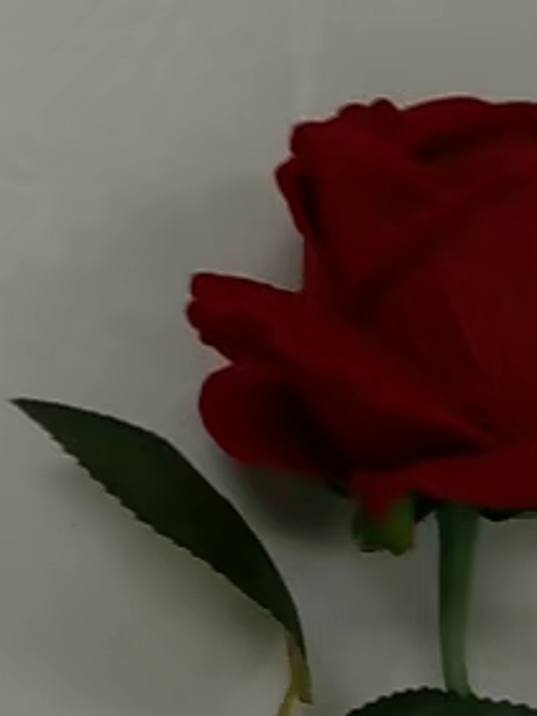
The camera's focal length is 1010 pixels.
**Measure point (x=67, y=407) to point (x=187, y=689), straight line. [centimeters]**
I get 6.0 cm.

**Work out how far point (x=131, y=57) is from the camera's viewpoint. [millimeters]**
Roughly 195 mm.

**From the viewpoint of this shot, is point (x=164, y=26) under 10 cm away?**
Nope

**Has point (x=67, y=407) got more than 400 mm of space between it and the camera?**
Nope

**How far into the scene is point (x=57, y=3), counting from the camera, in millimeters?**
193 mm or so.

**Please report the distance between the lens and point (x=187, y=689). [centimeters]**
Depth: 19.0 cm.

